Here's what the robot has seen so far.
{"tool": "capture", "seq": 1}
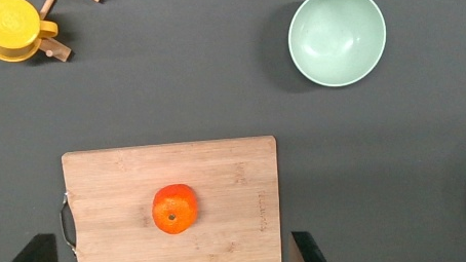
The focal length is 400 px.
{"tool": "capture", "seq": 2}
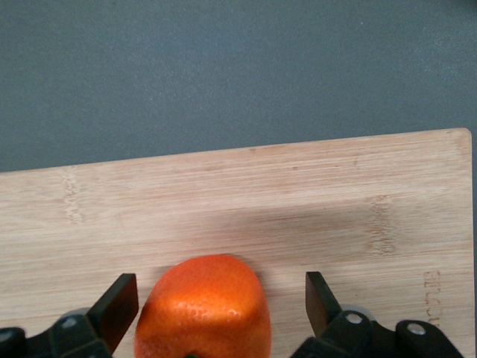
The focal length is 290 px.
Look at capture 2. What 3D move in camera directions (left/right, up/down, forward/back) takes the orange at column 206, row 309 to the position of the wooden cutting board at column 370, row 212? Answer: Right by 3.6in / up by 1.5in / forward by 1.8in.
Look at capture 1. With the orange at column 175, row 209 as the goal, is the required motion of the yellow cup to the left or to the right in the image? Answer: Right.
